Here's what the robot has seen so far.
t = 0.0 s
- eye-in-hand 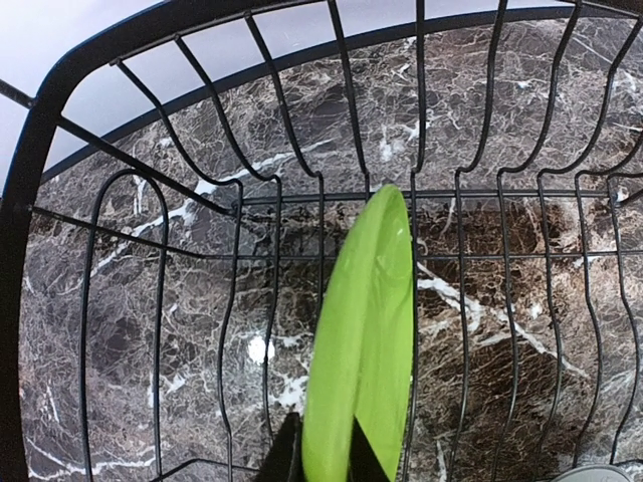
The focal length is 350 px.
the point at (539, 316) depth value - 17.7cm
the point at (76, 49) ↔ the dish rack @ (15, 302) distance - 9.4cm
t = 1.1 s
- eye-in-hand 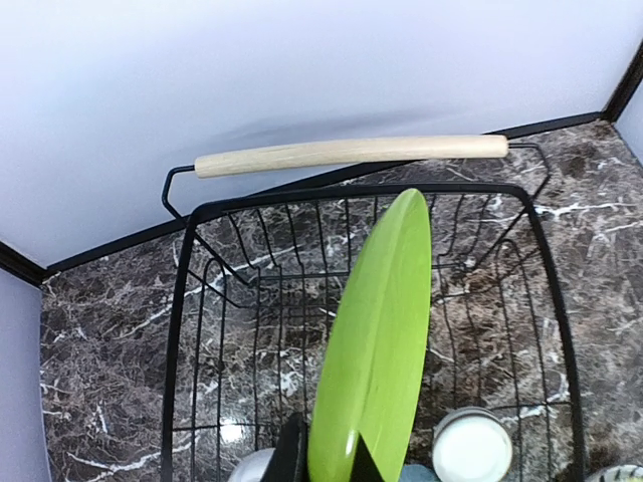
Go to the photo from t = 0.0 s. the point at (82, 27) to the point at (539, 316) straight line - 38.2cm
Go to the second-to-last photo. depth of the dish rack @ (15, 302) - 9.0cm
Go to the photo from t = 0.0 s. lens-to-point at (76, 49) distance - 9.0cm
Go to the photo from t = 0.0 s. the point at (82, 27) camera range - 19.0cm
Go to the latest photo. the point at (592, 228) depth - 39.5cm
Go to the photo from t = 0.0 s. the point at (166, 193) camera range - 26.1cm
